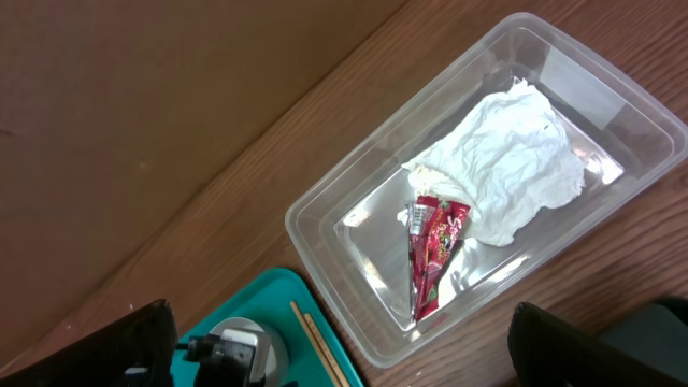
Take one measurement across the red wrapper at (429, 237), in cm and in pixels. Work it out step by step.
True span ≈ 10.7 cm
Edge pixels: (411, 295), (442, 200)
Apparent span = √((442 - 411)² + (295 - 200)²) = 100 px
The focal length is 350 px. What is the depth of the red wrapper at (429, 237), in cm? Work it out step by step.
Distance from the camera = focal length × true span / apparent span = 350 × 10.7 / 100 = 37.4 cm
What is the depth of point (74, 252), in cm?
52.6
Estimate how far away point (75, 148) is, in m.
0.395
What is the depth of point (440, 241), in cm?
35.8
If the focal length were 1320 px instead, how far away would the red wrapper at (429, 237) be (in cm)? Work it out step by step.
Distance from the camera = focal length × true span / apparent span = 1320 × 10.7 / 100 = 141.2 cm
